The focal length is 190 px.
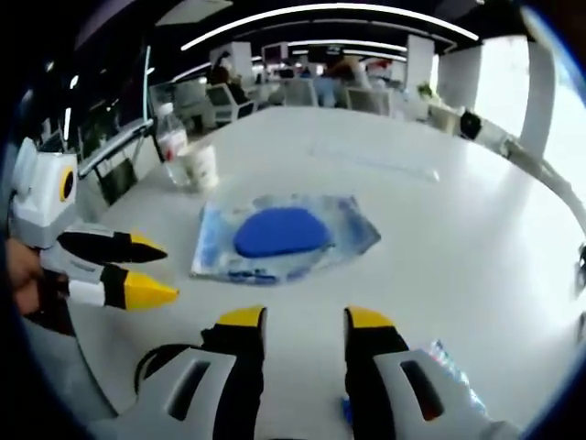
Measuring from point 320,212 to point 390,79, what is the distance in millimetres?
5599

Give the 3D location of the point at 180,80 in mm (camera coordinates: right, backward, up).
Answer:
(-3096, -3182, 3639)

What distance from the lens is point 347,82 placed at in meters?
1.394

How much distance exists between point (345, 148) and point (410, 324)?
1.327ft

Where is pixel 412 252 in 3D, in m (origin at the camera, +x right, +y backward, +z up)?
(0.136, -0.211, -0.036)

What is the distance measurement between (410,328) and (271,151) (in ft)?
1.432

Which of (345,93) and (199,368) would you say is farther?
(345,93)

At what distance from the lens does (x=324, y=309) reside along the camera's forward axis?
0.557ft

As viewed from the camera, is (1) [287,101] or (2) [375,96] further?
(1) [287,101]

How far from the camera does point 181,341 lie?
13.9 centimetres

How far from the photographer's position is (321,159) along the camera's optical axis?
15.53 inches

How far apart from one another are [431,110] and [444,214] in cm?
479.1

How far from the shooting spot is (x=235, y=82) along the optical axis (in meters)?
1.743

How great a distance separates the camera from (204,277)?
7.73 inches

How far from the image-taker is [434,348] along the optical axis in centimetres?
12.4

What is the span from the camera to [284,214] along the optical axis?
0.251 metres

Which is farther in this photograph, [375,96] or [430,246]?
[375,96]

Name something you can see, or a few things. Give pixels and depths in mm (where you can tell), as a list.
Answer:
- paper cup (199,167): 288 mm
- thin pale strip (374,160): 389 mm
- black cable (156,362)
- small blue wrapper (449,367)
- water bottle (170,137)
- white round table (439,238): 222 mm
